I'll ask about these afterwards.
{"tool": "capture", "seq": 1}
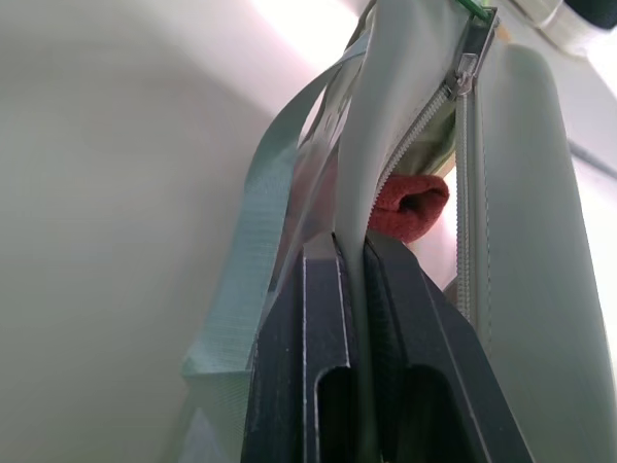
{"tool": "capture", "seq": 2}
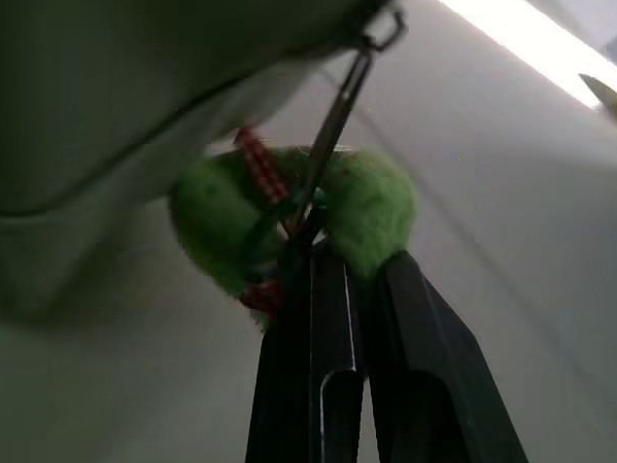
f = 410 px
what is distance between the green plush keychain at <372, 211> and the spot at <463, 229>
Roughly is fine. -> Around 131 mm.
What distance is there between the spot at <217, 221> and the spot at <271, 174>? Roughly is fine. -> Around 16 mm.
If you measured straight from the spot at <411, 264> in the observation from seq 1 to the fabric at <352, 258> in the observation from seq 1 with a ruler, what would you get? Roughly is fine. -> Around 12 mm.
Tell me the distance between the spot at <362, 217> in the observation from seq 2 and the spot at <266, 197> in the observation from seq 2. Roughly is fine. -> Around 26 mm.
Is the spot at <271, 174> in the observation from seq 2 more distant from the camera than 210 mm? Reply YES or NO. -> NO.
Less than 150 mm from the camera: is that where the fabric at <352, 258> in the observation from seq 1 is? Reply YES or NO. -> YES.
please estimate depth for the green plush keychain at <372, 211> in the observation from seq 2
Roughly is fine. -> Around 78 mm.
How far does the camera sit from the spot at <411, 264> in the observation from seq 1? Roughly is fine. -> Around 73 mm.
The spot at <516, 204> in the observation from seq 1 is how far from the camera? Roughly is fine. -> Around 107 mm.
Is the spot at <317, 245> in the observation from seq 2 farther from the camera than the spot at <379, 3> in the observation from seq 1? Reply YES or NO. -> NO.
